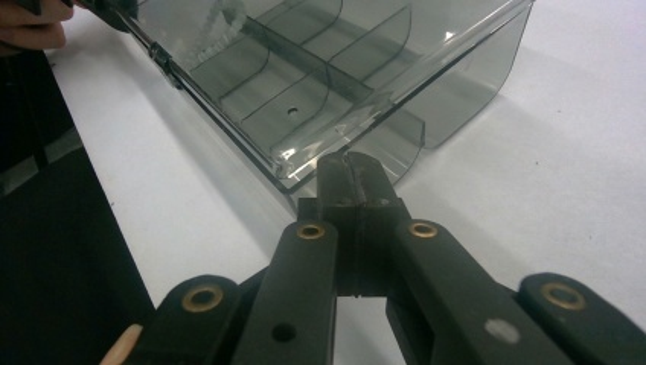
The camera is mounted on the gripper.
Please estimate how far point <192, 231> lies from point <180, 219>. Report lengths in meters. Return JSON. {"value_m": 0.011}
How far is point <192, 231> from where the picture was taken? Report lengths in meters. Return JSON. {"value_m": 0.153}
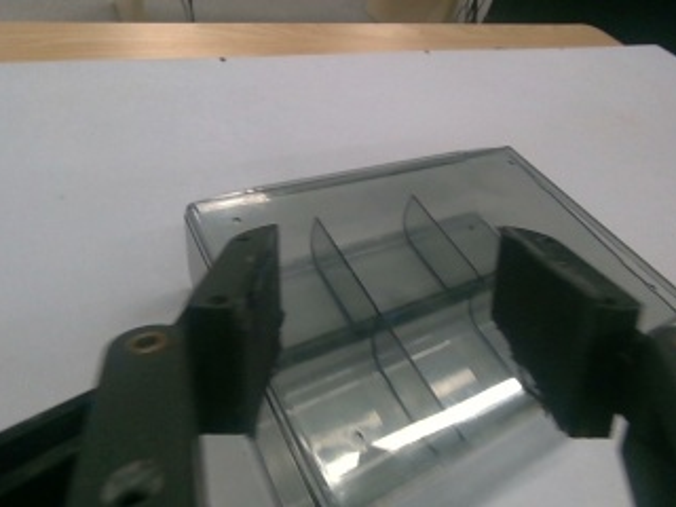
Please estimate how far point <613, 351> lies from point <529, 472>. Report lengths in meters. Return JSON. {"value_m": 0.141}
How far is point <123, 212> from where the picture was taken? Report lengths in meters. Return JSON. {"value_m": 0.232}
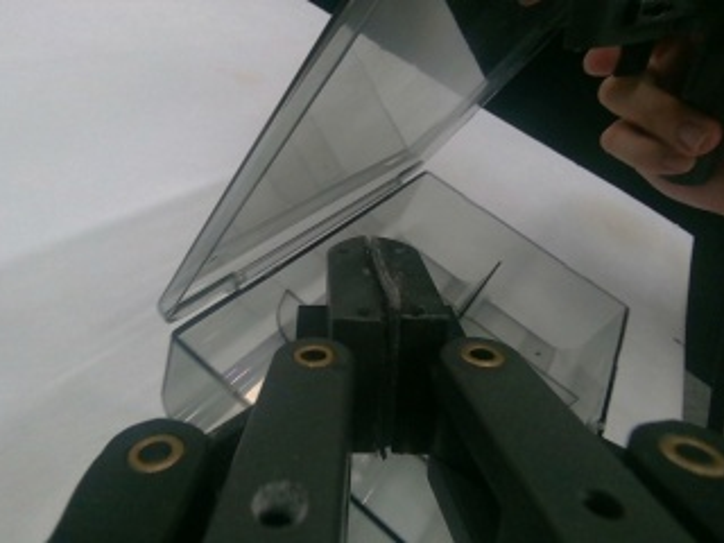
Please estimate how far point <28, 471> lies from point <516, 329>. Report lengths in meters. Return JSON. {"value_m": 0.233}
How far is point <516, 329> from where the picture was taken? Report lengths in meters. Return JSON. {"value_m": 0.277}
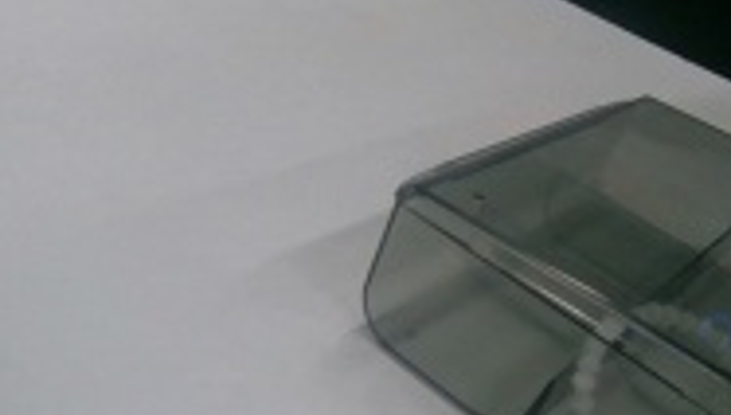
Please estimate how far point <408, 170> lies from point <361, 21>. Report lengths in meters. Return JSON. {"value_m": 0.177}
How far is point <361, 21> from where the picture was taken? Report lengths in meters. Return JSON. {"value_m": 0.512}
